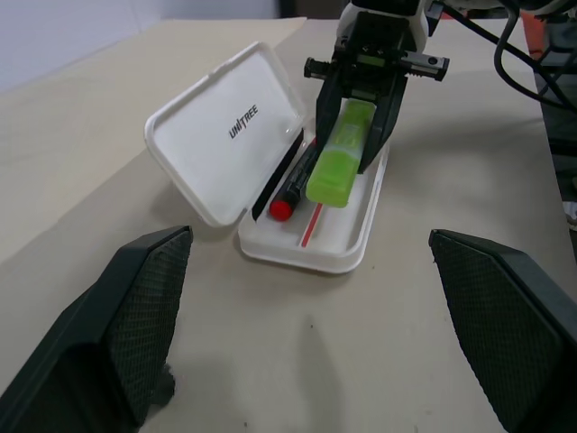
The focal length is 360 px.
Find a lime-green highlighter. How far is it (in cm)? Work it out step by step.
Pixel: (331, 180)
Opposite edges: (325, 146), (361, 158)
Span in the image = √((361 − 325)² + (158 − 146)²) = 38 px
Actual span ≈ 2.4 cm
Depth = focal length × actual span ÷ span in the image = 360 × 2.4 ÷ 38 = 22.7 cm
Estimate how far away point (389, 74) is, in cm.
24.1
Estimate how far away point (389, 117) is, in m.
0.232
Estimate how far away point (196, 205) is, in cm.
24.7
